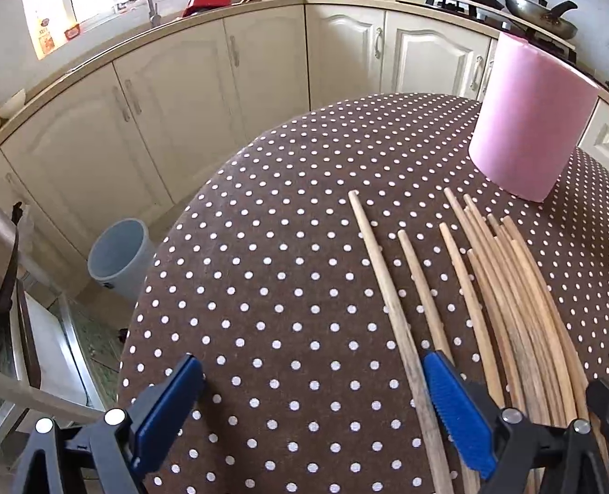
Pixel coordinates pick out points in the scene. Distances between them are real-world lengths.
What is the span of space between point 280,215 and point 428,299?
92 mm

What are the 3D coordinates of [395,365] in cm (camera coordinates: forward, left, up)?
(10.9, -3.8, -4.9)

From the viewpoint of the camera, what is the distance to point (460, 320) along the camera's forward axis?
0.389 feet

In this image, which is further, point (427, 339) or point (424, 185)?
point (424, 185)

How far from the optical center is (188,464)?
86 millimetres

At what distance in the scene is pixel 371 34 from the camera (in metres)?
0.901

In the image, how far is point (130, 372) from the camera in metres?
0.111

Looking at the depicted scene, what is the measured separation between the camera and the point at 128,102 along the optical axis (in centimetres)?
71.7

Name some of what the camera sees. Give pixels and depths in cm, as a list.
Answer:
- brown polka-dot tablecloth (272, 291): 13.5 cm
- grey bin (119, 258): 87.8 cm
- pink cylindrical holder (532, 115): 12.4 cm

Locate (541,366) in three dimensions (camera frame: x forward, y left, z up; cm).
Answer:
(9.4, -11.5, -5.4)

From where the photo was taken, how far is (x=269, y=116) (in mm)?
1250

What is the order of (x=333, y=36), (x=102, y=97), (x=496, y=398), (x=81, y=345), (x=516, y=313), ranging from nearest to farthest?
(x=496, y=398)
(x=516, y=313)
(x=81, y=345)
(x=102, y=97)
(x=333, y=36)

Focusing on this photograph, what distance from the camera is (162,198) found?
41.08 inches

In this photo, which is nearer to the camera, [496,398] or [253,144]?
[496,398]

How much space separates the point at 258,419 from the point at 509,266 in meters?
0.149

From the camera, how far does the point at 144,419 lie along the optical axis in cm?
6.4

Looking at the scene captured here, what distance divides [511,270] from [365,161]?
0.388ft

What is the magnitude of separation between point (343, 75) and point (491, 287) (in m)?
1.312
